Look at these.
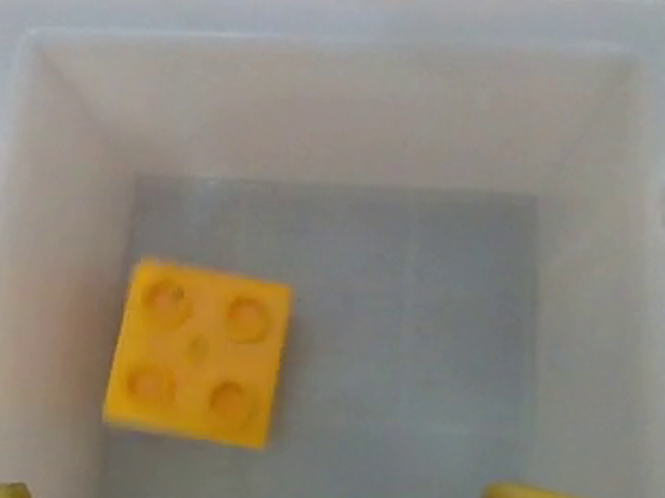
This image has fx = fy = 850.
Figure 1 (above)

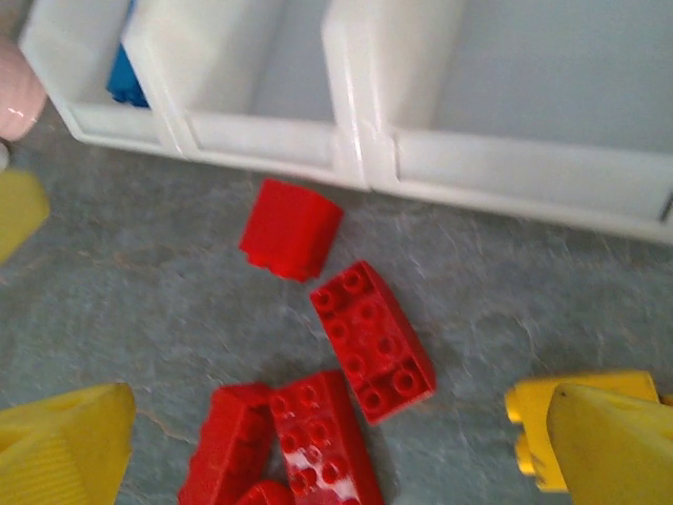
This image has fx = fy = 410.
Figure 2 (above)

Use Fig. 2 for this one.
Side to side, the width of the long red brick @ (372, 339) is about 3.5 cm.
